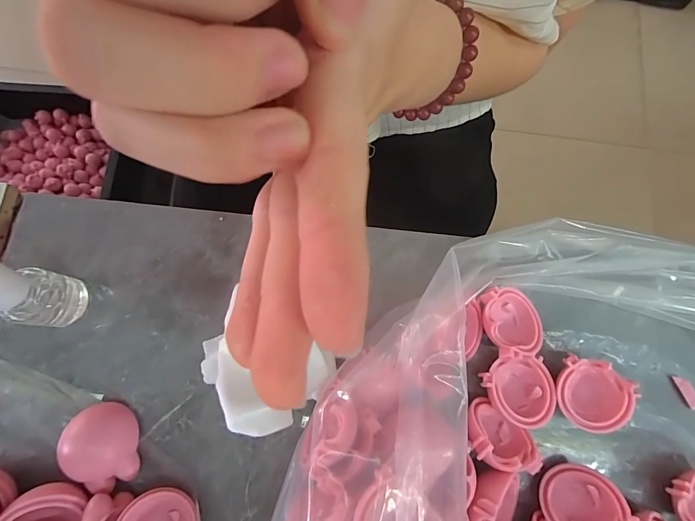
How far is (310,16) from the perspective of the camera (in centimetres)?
8.4

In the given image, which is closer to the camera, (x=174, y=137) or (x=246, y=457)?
(x=174, y=137)

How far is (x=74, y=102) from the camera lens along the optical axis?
0.857 meters

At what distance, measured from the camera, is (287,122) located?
0.263 ft

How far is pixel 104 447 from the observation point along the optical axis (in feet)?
0.478

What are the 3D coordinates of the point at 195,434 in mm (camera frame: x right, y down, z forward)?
(-66, 76, 159)

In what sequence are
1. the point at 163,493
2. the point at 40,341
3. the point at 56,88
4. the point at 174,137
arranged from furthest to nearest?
the point at 56,88, the point at 40,341, the point at 163,493, the point at 174,137

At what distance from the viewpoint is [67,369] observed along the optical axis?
16.3 cm

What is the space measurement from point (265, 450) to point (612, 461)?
0.152 meters

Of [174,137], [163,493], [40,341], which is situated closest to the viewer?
[174,137]

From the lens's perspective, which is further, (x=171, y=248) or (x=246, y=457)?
(x=171, y=248)

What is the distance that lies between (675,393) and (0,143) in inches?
47.42

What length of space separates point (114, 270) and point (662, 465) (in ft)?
0.867

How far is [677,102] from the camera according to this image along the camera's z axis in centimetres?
179.4

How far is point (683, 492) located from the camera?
0.144 metres

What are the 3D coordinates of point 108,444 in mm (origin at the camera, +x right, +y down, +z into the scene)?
(-96, 74, 146)

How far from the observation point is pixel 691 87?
1.750 m

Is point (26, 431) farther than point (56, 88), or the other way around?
point (56, 88)

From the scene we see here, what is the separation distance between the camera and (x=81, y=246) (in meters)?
0.177

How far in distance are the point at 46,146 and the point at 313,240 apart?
1055 mm

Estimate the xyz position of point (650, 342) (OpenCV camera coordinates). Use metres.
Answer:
(0.143, 0.038, 0.171)

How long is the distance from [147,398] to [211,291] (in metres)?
0.054
